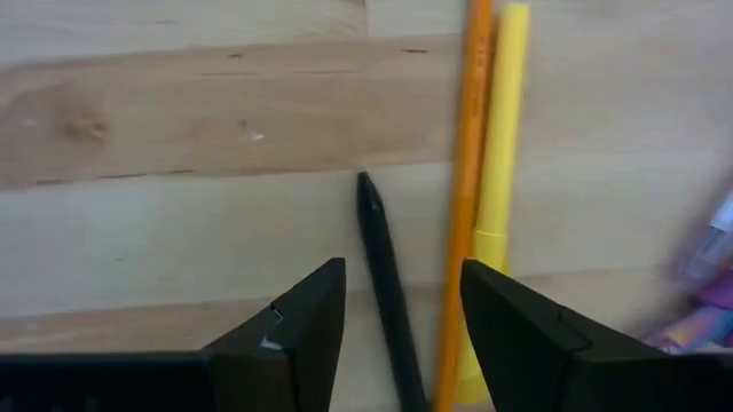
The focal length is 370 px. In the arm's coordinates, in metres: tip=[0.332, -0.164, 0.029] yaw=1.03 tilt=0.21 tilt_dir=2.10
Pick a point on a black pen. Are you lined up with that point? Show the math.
Black pen: pixel (370, 207)
Going straight down, the gripper lands at: (394, 257)
Gap right in the image: about -0.008 m
Gap up in the image: about 0.017 m
Image right, in the arm's axes = (cos(yaw), sin(yaw)) = (cos(1.03), sin(1.03)) = (0.515, 0.857)
Image up, in the arm's axes = (-sin(yaw), cos(yaw)) = (-0.857, 0.515)
Move = gap right * image right + gap up * image up = -0.008 * (0.515, 0.857) + 0.017 * (-0.857, 0.515) = (-0.019, 0.002) m
Goal = tip + move = (0.332, -0.164) + (-0.019, 0.002) = (0.313, -0.162) m
Distance to move = sqrt((-0.019)^2 + 0.002^2) = 0.019 m
Lined up (within 0.02 m)? 0.019 < 0.02, so yes
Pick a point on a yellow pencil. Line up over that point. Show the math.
Yellow pencil: pixel (505, 103)
Going straight down, the gripper lands at: (394, 257)
Gap right in the image: about 0.036 m
Gap up in the image: about 0.051 m
Image right, in the arm's axes = (cos(yaw), sin(yaw)) = (cos(1.03), sin(1.03)) = (0.515, 0.857)
Image up, in the arm's axes = (-sin(yaw), cos(yaw)) = (-0.857, 0.515)
Move = gap right * image right + gap up * image up = 0.036 * (0.515, 0.857) + 0.051 * (-0.857, 0.515) = (-0.025, 0.057) m
Goal = tip + move = (0.332, -0.164) + (-0.025, 0.057) = (0.307, -0.107) m
Distance to move = sqrt((-0.025)^2 + 0.057^2) = 0.062 m
Lined up to begin with (within 0.02 m)? 0.062 >= 0.02, so no
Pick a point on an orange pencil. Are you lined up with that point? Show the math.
Orange pencil: pixel (477, 58)
Going straight down, the gripper lands at: (394, 257)
Gap right in the image: about 0.026 m
Gap up in the image: about 0.065 m
Image right, in the arm's axes = (cos(yaw), sin(yaw)) = (cos(1.03), sin(1.03)) = (0.515, 0.857)
Image up, in the arm's axes = (-sin(yaw), cos(yaw)) = (-0.857, 0.515)
Move = gap right * image right + gap up * image up = 0.026 * (0.515, 0.857) + 0.065 * (-0.857, 0.515) = (-0.042, 0.056) m
Goal = tip + move = (0.332, -0.164) + (-0.042, 0.056) = (0.290, -0.108) m
Distance to move = sqrt((-0.042)^2 + 0.056^2) = 0.070 m
Lined up (within 0.02 m)? 0.070 >= 0.02, so no
